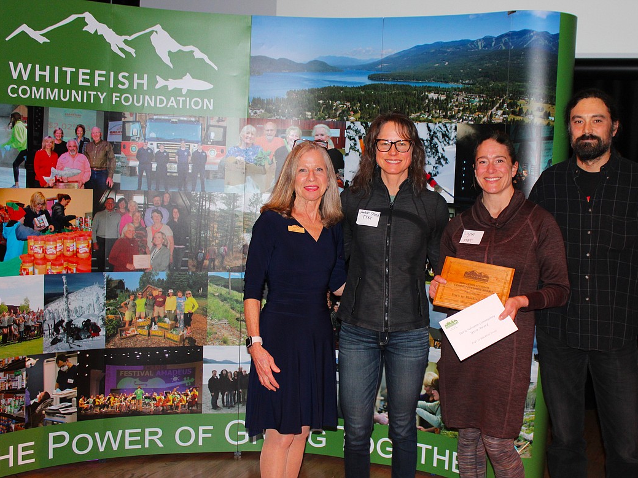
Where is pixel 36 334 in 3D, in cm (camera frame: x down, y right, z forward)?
(54, -159, 326)

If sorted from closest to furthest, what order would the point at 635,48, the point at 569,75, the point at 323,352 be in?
1. the point at 323,352
2. the point at 569,75
3. the point at 635,48

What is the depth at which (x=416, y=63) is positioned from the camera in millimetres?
3380

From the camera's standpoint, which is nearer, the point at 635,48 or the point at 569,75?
the point at 569,75

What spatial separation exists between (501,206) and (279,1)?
10.1 ft

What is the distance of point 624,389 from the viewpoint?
8.11 ft

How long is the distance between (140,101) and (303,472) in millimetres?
2442

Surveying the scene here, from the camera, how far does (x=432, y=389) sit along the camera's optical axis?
3.42m

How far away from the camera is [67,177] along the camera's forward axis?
3258 millimetres

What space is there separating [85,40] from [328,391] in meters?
2.35

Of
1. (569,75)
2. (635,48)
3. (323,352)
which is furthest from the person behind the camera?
(635,48)

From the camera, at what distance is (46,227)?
3228mm

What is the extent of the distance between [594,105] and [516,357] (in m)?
1.15

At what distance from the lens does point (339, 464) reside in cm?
369

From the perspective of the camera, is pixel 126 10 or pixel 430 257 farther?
pixel 126 10

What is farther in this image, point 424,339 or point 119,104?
point 119,104

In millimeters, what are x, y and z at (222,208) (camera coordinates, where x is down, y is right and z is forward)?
(-182, -583, 3497)

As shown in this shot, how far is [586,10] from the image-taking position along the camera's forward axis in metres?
3.93

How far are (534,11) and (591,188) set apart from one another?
45.1 inches

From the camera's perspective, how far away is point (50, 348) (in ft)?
10.8

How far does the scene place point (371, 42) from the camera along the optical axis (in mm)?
3418

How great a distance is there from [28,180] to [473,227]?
2.38 m

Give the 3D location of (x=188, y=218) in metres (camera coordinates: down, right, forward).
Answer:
(-0.12, -0.78, 3.46)
